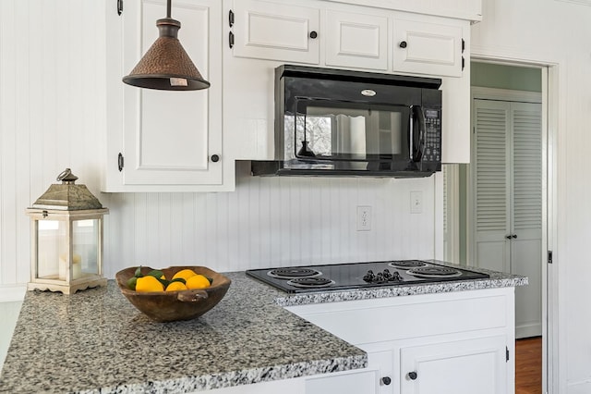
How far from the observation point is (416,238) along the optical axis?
2982 millimetres

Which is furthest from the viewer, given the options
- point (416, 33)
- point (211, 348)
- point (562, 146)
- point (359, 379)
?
point (562, 146)

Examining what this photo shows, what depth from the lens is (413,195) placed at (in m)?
2.97

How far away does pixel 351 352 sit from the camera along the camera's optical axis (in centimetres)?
129

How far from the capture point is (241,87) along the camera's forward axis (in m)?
2.32

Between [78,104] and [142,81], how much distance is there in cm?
77

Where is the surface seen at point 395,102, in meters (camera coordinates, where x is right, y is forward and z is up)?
(0.46, 2.50, 0.43)

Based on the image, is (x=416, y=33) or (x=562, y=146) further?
(x=562, y=146)

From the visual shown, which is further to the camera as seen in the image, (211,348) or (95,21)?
(95,21)

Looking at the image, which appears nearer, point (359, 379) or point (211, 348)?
point (211, 348)

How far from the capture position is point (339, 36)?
97.2 inches

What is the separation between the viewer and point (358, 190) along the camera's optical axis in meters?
2.85

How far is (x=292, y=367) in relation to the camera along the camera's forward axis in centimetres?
122

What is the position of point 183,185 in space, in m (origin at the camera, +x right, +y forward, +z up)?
(-0.46, 2.23, 0.05)

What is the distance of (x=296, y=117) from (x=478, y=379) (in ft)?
4.58

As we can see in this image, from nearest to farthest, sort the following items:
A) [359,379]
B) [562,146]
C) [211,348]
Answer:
[211,348] < [359,379] < [562,146]

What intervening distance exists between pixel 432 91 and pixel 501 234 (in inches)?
98.9

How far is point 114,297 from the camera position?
197 centimetres

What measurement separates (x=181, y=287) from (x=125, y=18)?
1.16 meters

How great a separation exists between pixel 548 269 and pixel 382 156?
1.55 m

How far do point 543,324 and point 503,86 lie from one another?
7.26 ft

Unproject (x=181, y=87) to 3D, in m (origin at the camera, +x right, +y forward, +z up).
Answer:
(-0.36, 1.73, 0.35)

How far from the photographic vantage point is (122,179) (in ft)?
7.00
